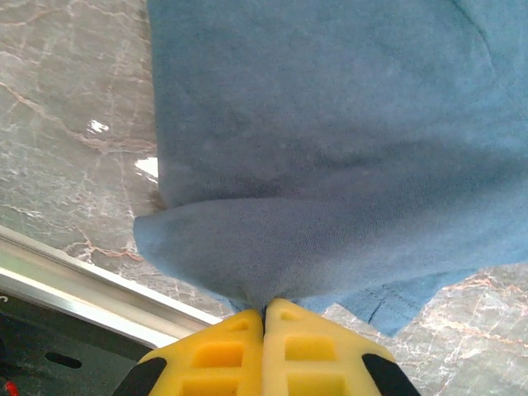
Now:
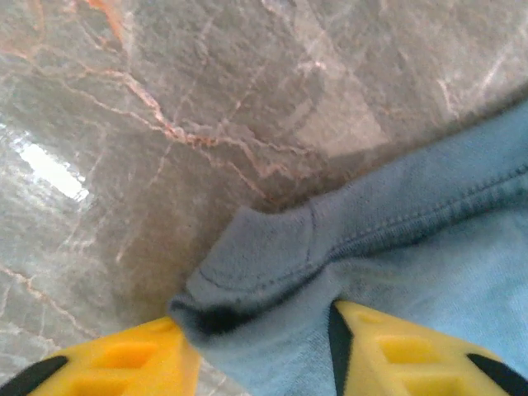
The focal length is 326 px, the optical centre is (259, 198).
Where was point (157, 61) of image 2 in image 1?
out of view
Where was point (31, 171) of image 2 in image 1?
out of view
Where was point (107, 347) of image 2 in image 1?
on the gripper
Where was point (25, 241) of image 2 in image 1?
out of view
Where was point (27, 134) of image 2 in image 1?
out of view
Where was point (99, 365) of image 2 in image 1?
on the gripper
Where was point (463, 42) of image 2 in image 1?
out of view
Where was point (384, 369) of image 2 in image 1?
on the gripper
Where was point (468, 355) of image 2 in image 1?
on the gripper
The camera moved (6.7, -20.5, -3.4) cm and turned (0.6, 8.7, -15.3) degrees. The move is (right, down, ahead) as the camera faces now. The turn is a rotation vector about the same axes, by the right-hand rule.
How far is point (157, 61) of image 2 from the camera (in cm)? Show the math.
Same point in image 1: out of view, so can't triangulate
Depth by eye ≈ 6.5 cm
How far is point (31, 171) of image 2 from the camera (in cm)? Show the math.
Same point in image 1: out of view, so can't triangulate
Depth by eye ≈ 7.1 cm
